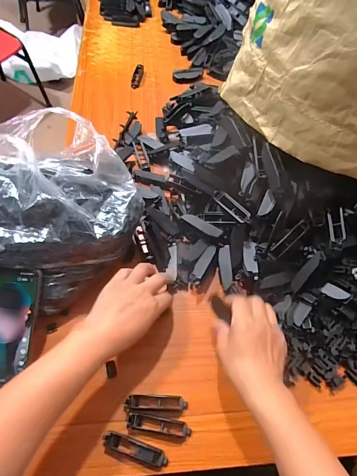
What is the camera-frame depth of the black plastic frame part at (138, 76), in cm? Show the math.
Edge pixels: (140, 64), (134, 89)
Physical size across the view ≈ 6.1 cm
Size in the image = √((140 - 134)² + (89 - 64)²) = 26 px
Focal length ≈ 320 px
Depth = focal length · physical size / size in the image = 320 · 6.1 / 26 = 75.1 cm
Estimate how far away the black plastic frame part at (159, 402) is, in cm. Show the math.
Edge pixels: (124, 402), (187, 404)
Physical size across the view ≈ 7.8 cm
Size in the image = √((187 - 124)² + (404 - 402)²) = 63 px
Depth = focal length · physical size / size in the image = 320 · 7.8 / 63 = 39.6 cm
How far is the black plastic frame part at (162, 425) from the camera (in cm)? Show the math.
Edge pixels: (126, 420), (191, 431)
Physical size across the view ≈ 7.9 cm
Size in the image = √((191 - 126)² + (431 - 420)²) = 66 px
Depth = focal length · physical size / size in the image = 320 · 7.9 / 66 = 38.3 cm
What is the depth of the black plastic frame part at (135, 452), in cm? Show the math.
Edge pixels: (103, 440), (168, 462)
Physical size across the view ≈ 7.8 cm
Size in the image = √((168 - 103)² + (462 - 440)²) = 69 px
Depth = focal length · physical size / size in the image = 320 · 7.8 / 69 = 36.2 cm
